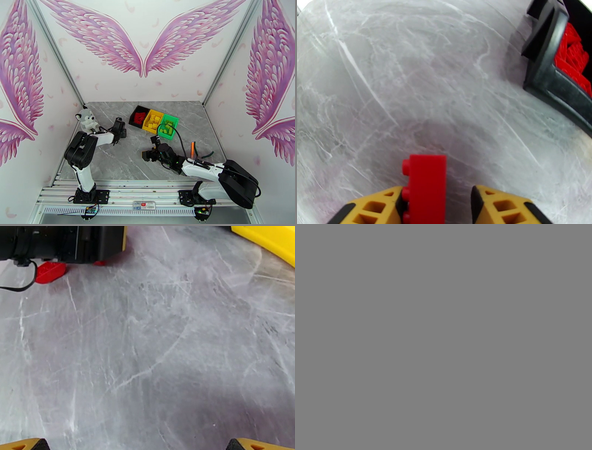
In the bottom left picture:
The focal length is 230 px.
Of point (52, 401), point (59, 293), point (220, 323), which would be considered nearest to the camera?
point (220, 323)

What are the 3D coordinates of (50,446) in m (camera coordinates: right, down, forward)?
(-0.101, 0.114, 0.206)

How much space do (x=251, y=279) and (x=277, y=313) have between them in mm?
44

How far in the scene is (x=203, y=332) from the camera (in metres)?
0.200

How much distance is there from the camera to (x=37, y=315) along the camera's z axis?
1.025ft

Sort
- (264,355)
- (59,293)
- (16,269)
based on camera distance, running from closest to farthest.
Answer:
(264,355)
(59,293)
(16,269)

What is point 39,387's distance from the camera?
0.816 feet

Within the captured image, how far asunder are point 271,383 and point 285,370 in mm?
16

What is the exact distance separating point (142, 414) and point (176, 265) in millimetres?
161

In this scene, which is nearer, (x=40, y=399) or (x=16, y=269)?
(x=40, y=399)

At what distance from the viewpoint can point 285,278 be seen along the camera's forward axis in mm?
188

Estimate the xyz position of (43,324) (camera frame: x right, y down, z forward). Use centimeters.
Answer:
(-14.5, -1.9, 29.8)

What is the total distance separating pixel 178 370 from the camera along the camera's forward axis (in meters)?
0.194

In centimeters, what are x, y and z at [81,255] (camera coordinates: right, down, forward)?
(-6.5, -8.4, 21.6)

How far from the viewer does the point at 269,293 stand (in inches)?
7.45

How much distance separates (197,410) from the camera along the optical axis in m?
0.172

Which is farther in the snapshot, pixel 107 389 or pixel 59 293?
pixel 59 293

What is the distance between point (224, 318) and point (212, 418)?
0.284 ft

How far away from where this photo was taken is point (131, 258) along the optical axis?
11.13 inches

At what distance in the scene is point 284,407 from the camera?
14.4cm

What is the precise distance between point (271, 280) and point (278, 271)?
0.048ft

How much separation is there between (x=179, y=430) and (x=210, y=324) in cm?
9.5

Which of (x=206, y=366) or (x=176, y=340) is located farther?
(x=176, y=340)
